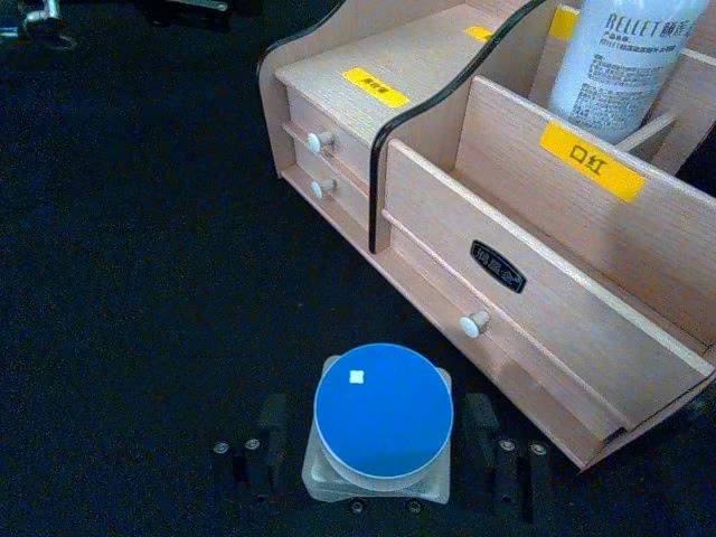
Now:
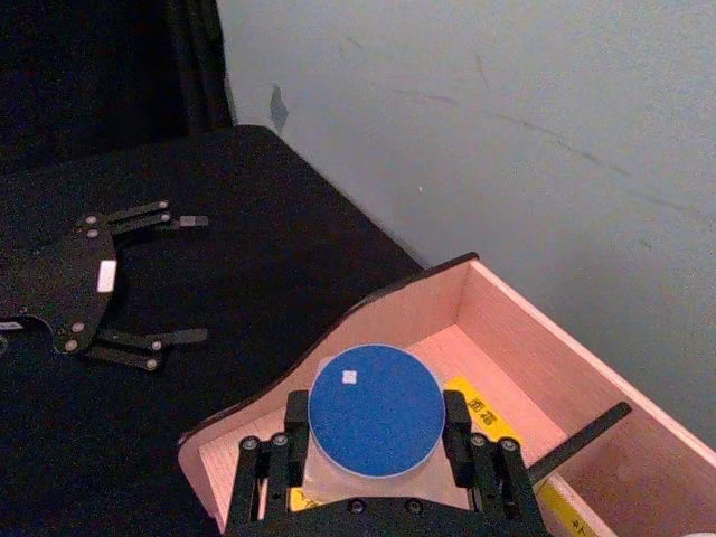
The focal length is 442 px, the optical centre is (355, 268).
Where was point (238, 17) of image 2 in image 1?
out of view
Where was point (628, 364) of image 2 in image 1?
hidden
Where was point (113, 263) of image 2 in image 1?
out of view
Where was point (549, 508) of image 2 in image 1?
[557, 38]
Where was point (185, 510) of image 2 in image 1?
[254, 176]
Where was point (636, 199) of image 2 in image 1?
out of view
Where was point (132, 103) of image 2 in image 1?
out of view
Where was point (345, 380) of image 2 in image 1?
moved
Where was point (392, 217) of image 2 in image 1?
out of view
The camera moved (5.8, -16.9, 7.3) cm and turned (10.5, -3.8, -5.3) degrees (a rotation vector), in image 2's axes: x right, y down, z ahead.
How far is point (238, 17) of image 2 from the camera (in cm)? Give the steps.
Match in image 1: out of view, so can't triangulate
Estimated depth ≈ 67.3 cm
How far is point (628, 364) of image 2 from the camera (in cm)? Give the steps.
Match in image 1: hidden, so can't triangulate
Estimated depth ≈ 30.0 cm
